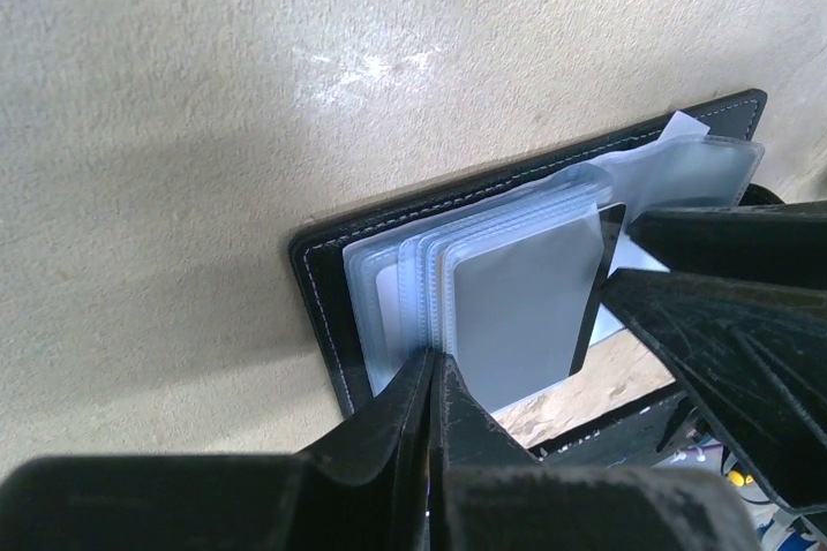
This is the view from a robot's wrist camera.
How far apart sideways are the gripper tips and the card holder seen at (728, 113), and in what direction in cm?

9.5cm right.

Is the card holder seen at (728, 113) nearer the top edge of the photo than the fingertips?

Yes.

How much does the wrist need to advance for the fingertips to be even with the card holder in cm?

Roughly 6.5cm.

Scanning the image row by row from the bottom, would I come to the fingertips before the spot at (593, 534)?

No.

